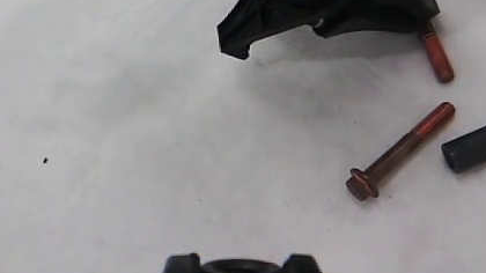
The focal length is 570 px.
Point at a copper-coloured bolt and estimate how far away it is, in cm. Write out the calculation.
Pixel: (428, 35)
Edges: (424, 24), (448, 82)
Apparent size = √((448 - 424)² + (82 - 24)²) = 63 px
Physical size ≈ 3.7 cm
Distance from the camera = focal length × physical size / apparent size = 570 × 3.7 / 63 = 33.5 cm
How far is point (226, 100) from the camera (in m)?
0.36
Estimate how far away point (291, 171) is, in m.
0.33
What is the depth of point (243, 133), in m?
0.35
